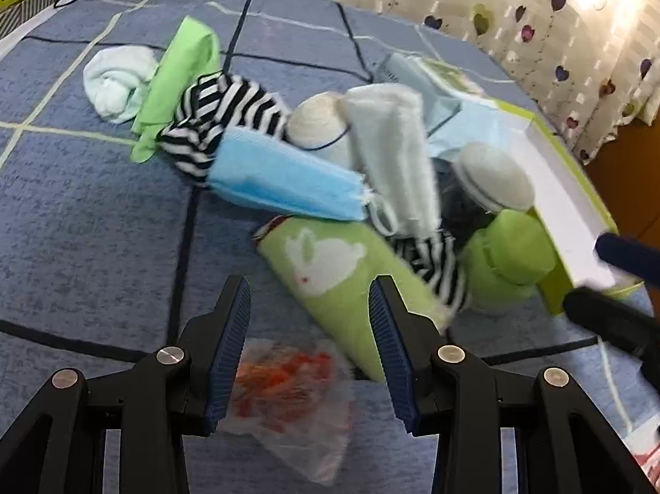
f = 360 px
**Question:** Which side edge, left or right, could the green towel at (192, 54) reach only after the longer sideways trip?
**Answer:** right

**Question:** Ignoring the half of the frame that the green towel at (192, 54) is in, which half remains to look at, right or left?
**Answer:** right

